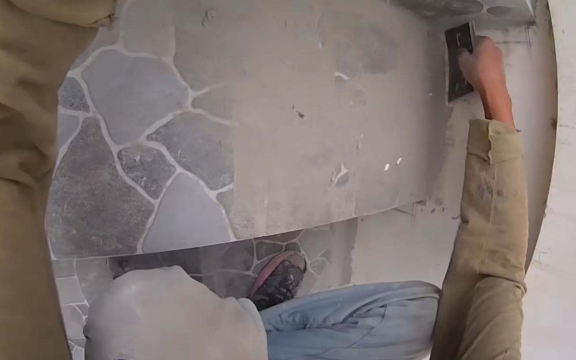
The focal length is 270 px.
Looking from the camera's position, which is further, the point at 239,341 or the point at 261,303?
the point at 261,303

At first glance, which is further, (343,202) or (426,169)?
(426,169)

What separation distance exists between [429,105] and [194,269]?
1.885ft

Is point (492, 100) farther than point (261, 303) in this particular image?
No

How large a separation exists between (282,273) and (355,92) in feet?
1.388

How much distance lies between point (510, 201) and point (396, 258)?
356mm

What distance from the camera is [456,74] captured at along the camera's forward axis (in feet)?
1.287

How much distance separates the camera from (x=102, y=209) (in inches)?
8.95

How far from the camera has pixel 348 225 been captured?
0.720 metres

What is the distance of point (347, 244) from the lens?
732mm

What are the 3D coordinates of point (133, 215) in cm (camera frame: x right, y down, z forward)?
(-15.7, 3.7, 24.6)

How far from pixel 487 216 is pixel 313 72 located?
0.970 ft

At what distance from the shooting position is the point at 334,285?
728mm

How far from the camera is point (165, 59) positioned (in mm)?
230

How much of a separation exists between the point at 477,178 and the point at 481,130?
0.216 ft

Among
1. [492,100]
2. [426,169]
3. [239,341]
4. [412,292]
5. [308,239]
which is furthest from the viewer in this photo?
[308,239]

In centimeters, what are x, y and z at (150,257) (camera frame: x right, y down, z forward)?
(-25.4, 14.6, 44.5)

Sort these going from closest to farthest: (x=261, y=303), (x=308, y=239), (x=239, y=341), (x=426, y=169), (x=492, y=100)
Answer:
(x=239, y=341), (x=492, y=100), (x=426, y=169), (x=261, y=303), (x=308, y=239)

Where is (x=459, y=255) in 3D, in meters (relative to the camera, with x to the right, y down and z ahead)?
(0.231, 0.105, 0.308)

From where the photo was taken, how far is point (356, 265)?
2.309 ft

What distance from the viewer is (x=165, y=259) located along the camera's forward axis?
48.6 cm

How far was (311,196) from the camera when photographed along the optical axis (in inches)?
13.96

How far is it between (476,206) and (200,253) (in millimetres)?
500
